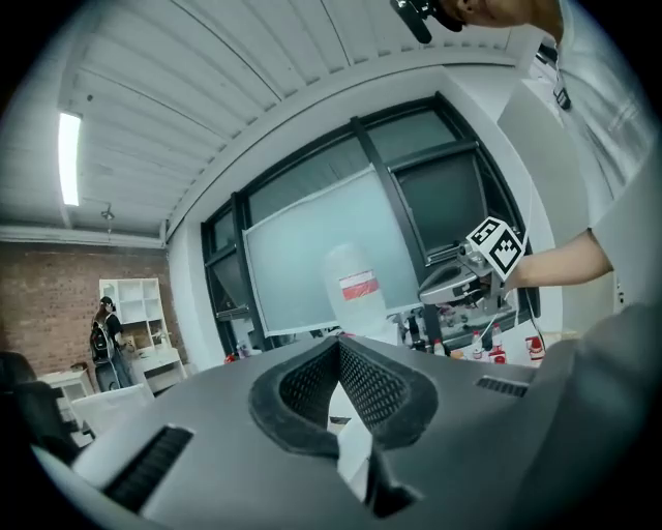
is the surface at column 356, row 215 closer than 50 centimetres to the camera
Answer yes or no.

no

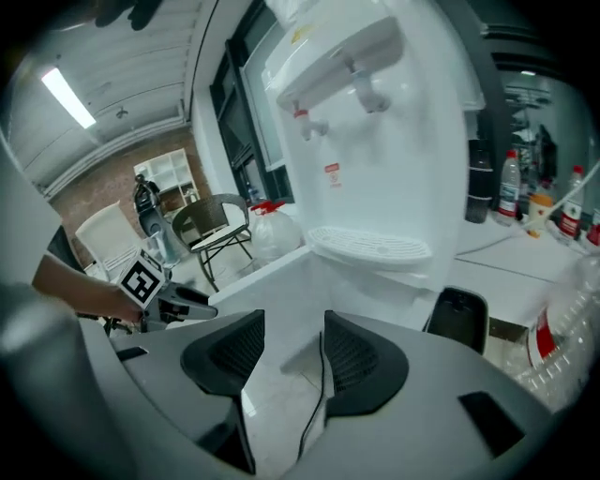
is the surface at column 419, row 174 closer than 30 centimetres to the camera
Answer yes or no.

yes

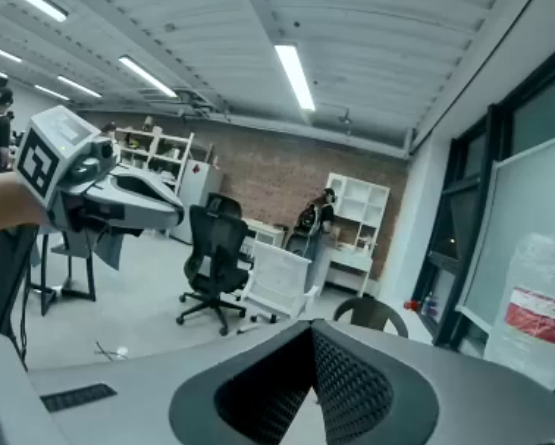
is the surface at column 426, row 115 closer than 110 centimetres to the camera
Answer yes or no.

no

